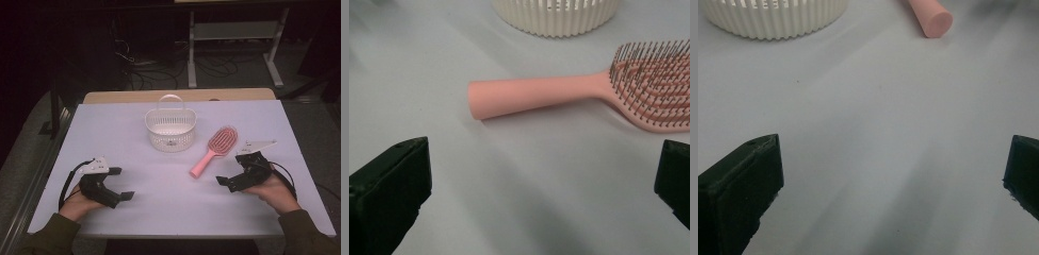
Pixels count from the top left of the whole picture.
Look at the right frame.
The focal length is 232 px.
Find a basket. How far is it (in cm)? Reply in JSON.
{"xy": [772, 17], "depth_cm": 18.5}
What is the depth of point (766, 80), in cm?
18.0
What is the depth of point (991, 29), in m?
0.28
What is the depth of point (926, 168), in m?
0.15
